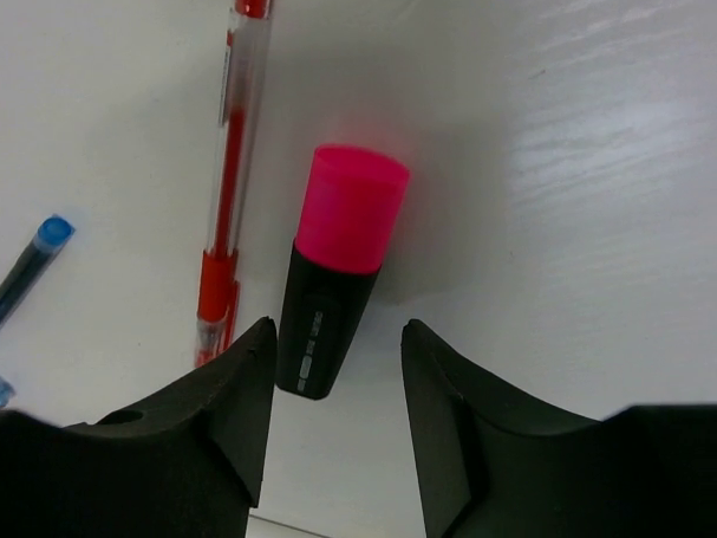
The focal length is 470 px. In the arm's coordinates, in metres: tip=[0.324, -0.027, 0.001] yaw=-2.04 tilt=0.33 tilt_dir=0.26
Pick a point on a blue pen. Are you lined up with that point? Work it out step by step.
Blue pen: pixel (53, 233)
Going straight down, the gripper lands at: (338, 327)
Error right in the image ≈ -0.110 m
Error up in the image ≈ 0.015 m
Image right, in the arm's axes = (cos(yaw), sin(yaw)) = (cos(-2.04), sin(-2.04)) = (-0.452, -0.892)
Image up, in the arm's axes = (-sin(yaw), cos(yaw)) = (0.892, -0.452)
Move = error right · image right + error up · image up = -0.110 · (-0.452, -0.892) + 0.015 · (0.892, -0.452) = (0.063, 0.091) m
Target = tip + move = (0.324, -0.027) + (0.063, 0.091) = (0.387, 0.064) m
Length of the move = √(0.063² + 0.091²) = 0.111 m
Lined up (within 0.02 m)? 0.111 ≥ 0.02, so no
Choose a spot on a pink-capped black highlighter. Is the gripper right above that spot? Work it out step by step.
Pink-capped black highlighter: pixel (356, 186)
Going straight down, the gripper lands at: (338, 327)
Error right in the image ≈ 0.006 m
Error up in the image ≈ 0.051 m
Image right, in the arm's axes = (cos(yaw), sin(yaw)) = (cos(-2.04), sin(-2.04)) = (-0.452, -0.892)
Image up, in the arm's axes = (-sin(yaw), cos(yaw)) = (0.892, -0.452)
Move = error right · image right + error up · image up = 0.006 · (-0.452, -0.892) + 0.051 · (0.892, -0.452) = (0.043, -0.028) m
Target = tip + move = (0.324, -0.027) + (0.043, -0.028) = (0.367, -0.055) m
Length of the move = √(0.043² + (-0.028)²) = 0.051 m
Lined up (within 0.02 m)? 0.051 ≥ 0.02, so no
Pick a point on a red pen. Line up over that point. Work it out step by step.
Red pen: pixel (248, 34)
Going straight down, the gripper lands at: (338, 327)
Error right in the image ≈ -0.026 m
Error up in the image ≈ 0.083 m
Image right, in the arm's axes = (cos(yaw), sin(yaw)) = (cos(-2.04), sin(-2.04)) = (-0.452, -0.892)
Image up, in the arm's axes = (-sin(yaw), cos(yaw)) = (0.892, -0.452)
Move = error right · image right + error up · image up = -0.026 · (-0.452, -0.892) + 0.083 · (0.892, -0.452) = (0.086, -0.014) m
Target = tip + move = (0.324, -0.027) + (0.086, -0.014) = (0.410, -0.041) m
Length of the move = √(0.086² + (-0.014)²) = 0.087 m
Already lined up (within 0.02 m)? 0.087 ≥ 0.02, so no
